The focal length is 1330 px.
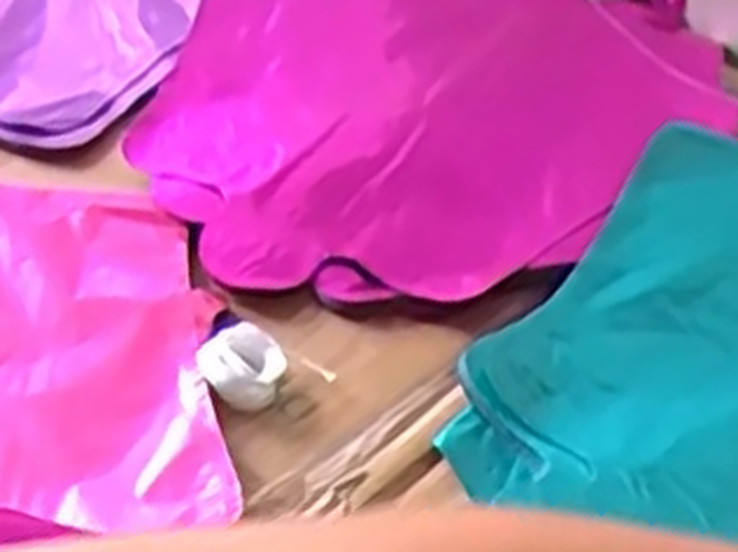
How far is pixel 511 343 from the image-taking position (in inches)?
18.66

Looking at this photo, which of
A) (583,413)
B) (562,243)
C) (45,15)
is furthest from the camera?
(45,15)

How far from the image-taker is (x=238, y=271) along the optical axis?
1.631 ft

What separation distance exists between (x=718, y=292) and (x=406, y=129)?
0.147m

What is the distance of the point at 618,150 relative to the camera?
0.558 meters

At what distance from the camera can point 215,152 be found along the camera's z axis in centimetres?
54.1

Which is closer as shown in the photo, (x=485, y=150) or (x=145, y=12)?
(x=485, y=150)

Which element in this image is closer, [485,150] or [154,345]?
[154,345]

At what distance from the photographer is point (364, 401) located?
464 millimetres

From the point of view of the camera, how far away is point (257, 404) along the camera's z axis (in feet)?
1.497

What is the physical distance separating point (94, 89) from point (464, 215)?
17.2 centimetres

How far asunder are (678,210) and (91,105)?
0.246 metres

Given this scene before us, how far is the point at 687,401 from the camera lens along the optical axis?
18.20 inches

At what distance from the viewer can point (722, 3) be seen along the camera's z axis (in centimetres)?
67.0

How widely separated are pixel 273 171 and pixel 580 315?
0.135 m

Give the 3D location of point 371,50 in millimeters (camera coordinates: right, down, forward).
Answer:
(0, -103, 631)

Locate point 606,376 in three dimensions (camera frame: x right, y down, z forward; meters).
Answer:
(0.081, 0.035, 0.474)

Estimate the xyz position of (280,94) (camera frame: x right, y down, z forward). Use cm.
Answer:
(-3.9, -7.8, 58.8)

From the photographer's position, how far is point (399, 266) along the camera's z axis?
1.676ft

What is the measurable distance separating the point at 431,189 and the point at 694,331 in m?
0.117

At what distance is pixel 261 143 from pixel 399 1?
0.153m

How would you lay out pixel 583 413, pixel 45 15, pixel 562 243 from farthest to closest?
pixel 45 15
pixel 562 243
pixel 583 413
